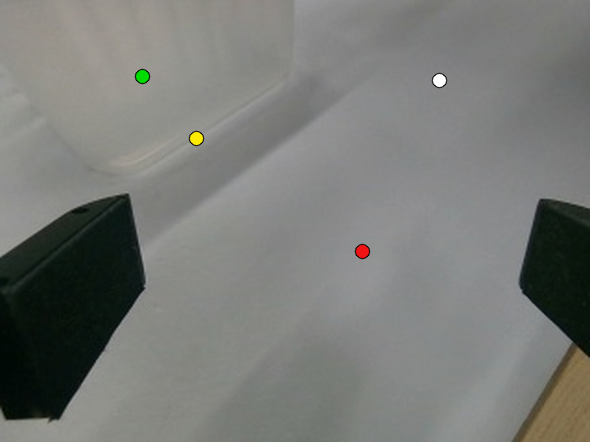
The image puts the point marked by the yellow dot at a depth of 22cm.
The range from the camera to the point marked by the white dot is 23cm.
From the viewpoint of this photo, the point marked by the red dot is 17cm away.
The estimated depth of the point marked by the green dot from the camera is 17cm.
